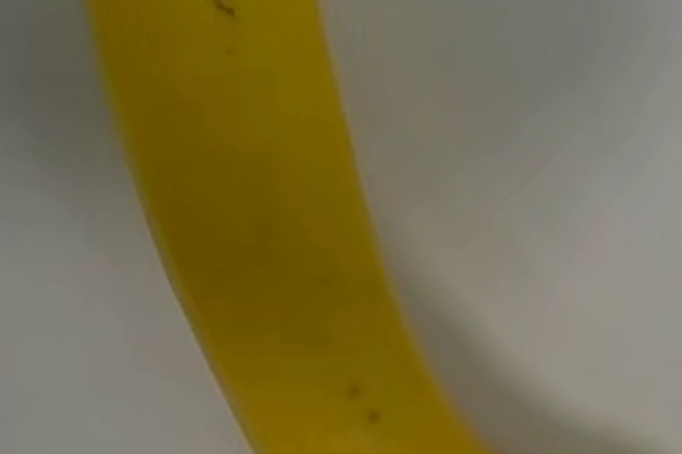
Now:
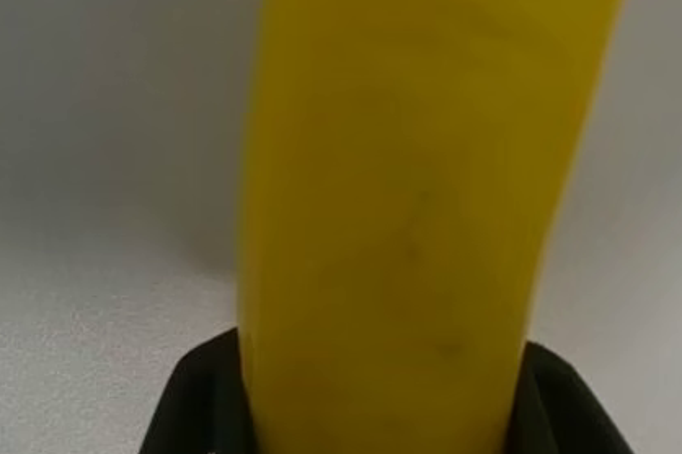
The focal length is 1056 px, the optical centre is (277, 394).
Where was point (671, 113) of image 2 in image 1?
[511, 150]
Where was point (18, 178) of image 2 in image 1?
[52, 280]
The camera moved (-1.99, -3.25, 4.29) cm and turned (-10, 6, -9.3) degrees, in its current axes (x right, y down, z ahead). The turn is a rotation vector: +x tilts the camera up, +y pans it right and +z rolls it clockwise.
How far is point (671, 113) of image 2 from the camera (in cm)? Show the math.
Same point in image 1: (511, 150)
Lens distortion: small
Without the rotation = (511, 150) rotated by (10, -6, 9.3) degrees = (459, -12)
Shift in x = 459 - 671 = -212 px
Pixels from centre = 459 - 277 = 182 px
Depth = (focal length * move right - pixels from centre * move ahead) / shift = (1056 * (-1.99) - 182 * 4.29) / (-212) = (-2101.44 - 780.78) / (-212) = -2882.22 / (-212) = 13.6 cm
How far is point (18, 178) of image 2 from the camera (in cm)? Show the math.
Same point in image 1: (52, 280)
Lens distortion: small
Without the rotation = (52, 280) rotated by (10, -6, 9.3) degrees = (-39, 35)
Shift in y = 35 - 178 = -143 px
Pixels from centre = 35 - 394 = -359 px
Depth = (focal length * move down - pixels from centre * move ahead) / shift = (1056 * (-3.25) - (-359) * 4.29) / (-143) = (-3432 - (-1540.11)) / (-143) = -1891.89 / (-143) = 13.2 cm
